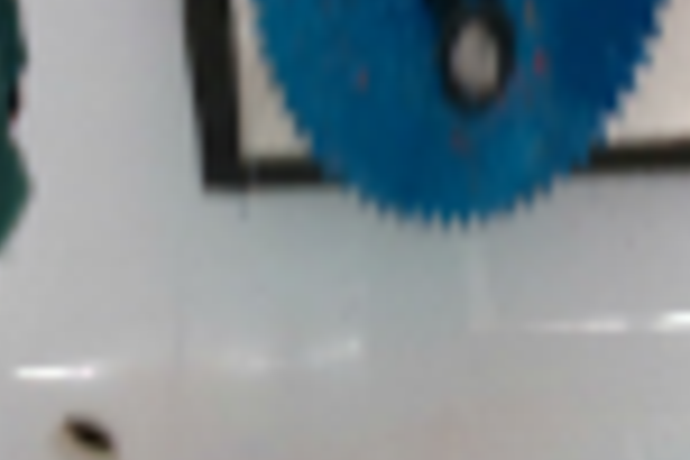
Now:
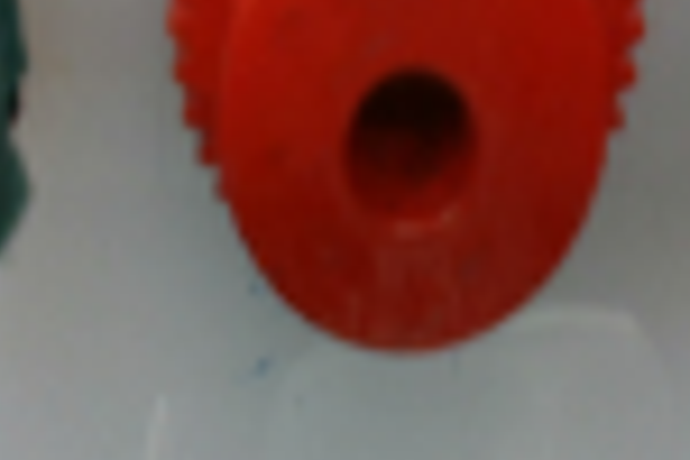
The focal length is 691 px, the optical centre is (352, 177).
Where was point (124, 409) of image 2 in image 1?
[318, 277]
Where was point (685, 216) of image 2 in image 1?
out of view
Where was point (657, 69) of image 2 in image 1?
out of view
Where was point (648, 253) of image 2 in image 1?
out of view
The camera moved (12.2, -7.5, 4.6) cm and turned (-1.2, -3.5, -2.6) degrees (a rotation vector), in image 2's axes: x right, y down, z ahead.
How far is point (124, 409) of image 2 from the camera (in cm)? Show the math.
Same point in image 1: (318, 277)
Lens distortion: too large to triangulate
Estimated depth ≈ 33.9 cm
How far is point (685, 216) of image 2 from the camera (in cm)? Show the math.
Same point in image 1: out of view, so can't triangulate
Estimated depth ≈ 29.2 cm
